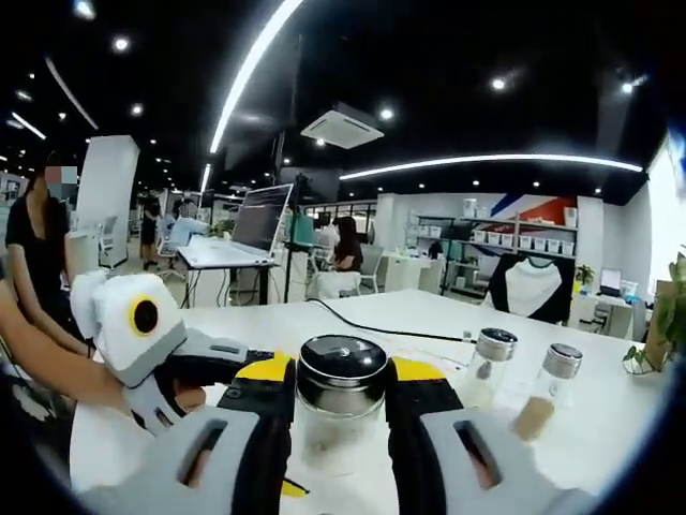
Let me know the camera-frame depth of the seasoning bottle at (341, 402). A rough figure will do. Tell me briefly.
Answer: Close to 9 cm.
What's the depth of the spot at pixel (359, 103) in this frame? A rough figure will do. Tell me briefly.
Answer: Around 258 cm.
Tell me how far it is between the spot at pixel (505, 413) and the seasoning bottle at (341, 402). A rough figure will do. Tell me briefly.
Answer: Approximately 30 cm.
